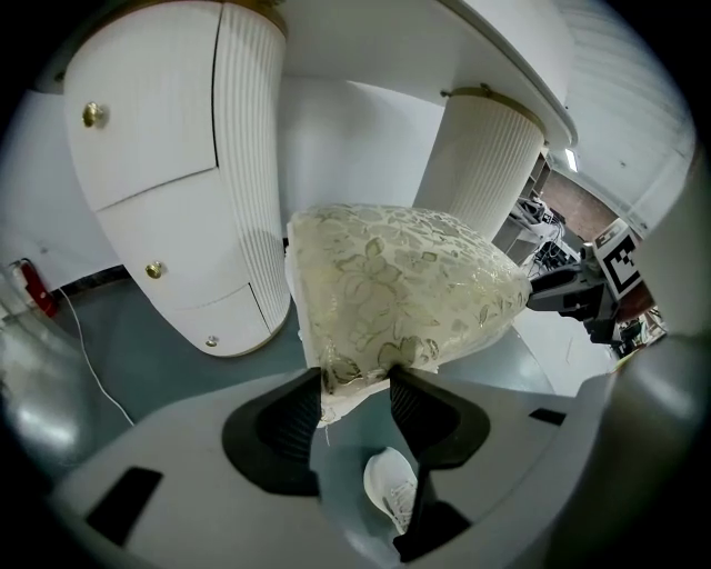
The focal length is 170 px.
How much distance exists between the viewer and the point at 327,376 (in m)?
0.09

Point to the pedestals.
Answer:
(484, 168)

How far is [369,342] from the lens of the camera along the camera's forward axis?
93mm

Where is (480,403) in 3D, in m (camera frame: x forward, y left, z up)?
(0.047, -0.047, -0.045)

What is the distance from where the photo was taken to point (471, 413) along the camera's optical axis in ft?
0.14

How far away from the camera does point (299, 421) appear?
66 millimetres

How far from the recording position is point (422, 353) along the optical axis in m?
0.10

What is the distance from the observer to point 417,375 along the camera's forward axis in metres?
0.08

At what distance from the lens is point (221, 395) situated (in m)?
0.05

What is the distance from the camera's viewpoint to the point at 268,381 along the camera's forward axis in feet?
0.22
